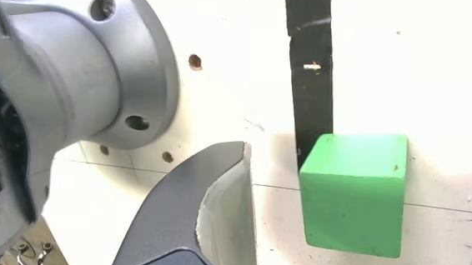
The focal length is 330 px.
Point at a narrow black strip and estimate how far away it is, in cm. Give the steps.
Location: (310, 58)
Opposite edges: (291, 72), (332, 69)
Size in the image = √((332 - 291)² + (72 - 69)²) = 41 px
True size ≈ 1.9 cm
Depth = focal length · true size / size in the image = 330 · 1.9 / 41 = 15.3 cm
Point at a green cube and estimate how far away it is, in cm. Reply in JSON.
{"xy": [354, 193], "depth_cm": 12.6}
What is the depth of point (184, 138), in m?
0.202
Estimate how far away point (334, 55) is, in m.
0.142
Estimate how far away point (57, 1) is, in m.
0.161
